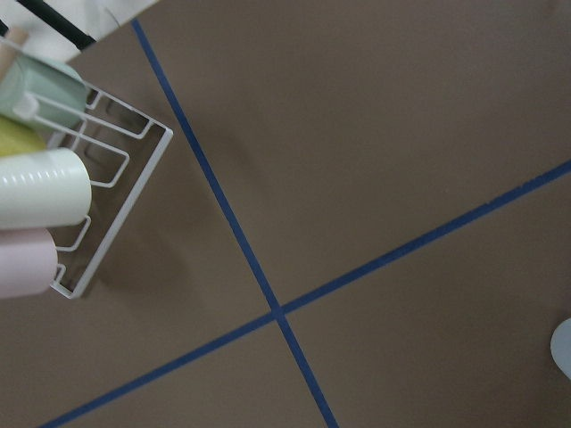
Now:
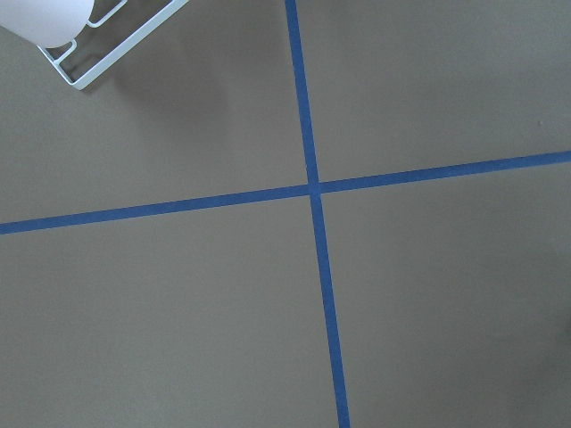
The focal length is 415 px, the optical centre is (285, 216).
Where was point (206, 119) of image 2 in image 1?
[176, 286]
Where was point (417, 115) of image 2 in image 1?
[339, 222]
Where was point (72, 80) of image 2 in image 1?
[71, 291]
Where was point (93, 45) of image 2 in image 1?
[78, 259]
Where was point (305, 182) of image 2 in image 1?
[269, 310]
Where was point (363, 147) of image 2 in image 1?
[305, 265]
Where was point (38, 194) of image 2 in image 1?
[73, 390]
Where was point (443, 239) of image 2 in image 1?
[401, 320]
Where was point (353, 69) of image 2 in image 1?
[275, 205]
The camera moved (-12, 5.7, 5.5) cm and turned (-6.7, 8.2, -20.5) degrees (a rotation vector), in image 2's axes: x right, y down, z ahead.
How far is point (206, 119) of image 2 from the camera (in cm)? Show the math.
Same point in image 1: (176, 286)
Lens distortion: small
Corrected for the turn = (176, 286) rotated by (6.7, -8.2, 20.5) degrees = (102, 185)
Shift in x = 102 - 206 = -104 px
Pixels from centre = 102 - 285 = -183 px
Depth = (focal length * move right - pixels from centre * move ahead) / shift = (415 * (-12) - (-183) * 5.5) / (-104) = (-4980 - (-1006.5)) / (-104) = -3973.5 / (-104) = 38.2 cm
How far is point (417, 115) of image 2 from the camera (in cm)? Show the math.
Same point in image 1: (339, 222)
Lens distortion: small
Corrected for the turn = (339, 222) rotated by (6.7, -8.2, 20.5) degrees = (284, 182)
Shift in x = 284 - 417 = -133 px
Pixels from centre = 284 - 285 = -1 px
Depth = (focal length * move right - pixels from centre * move ahead) / shift = (415 * (-12) - (-1) * 5.5) / (-133) = (-4980 - (-5.5)) / (-133) = -4974.5 / (-133) = 37.4 cm
